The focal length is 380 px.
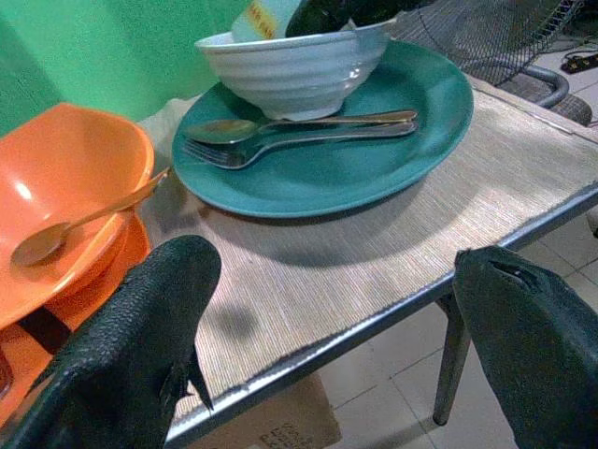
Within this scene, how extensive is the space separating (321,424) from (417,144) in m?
0.544

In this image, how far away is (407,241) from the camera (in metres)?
0.227

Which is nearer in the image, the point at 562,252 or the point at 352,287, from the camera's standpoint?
the point at 352,287

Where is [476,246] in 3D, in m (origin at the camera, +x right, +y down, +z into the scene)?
(0.099, 0.010, 0.214)

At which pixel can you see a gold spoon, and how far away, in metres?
(42,244), 0.263 metres

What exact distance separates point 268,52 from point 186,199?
127 millimetres

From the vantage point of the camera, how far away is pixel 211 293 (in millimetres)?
100

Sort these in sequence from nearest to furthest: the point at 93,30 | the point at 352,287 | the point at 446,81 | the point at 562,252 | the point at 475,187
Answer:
the point at 352,287 → the point at 475,187 → the point at 446,81 → the point at 93,30 → the point at 562,252

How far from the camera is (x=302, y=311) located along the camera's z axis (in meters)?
0.212

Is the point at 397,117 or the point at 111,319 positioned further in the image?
the point at 397,117

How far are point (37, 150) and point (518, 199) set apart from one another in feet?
1.083

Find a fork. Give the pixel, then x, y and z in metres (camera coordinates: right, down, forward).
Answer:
(349, 137), at (0.037, -0.066, 0.280)

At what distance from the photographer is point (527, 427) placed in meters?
0.072

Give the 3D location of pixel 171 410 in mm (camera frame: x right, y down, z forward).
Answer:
(-25, 36, 76)

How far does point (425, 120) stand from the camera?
0.275 metres

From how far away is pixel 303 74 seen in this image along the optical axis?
9.28 inches

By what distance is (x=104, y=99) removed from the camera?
1.226 feet

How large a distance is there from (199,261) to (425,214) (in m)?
0.178

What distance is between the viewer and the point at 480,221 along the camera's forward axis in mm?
226

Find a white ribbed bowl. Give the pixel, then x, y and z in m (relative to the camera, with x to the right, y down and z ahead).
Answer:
(294, 70), at (-0.003, -0.096, 0.233)
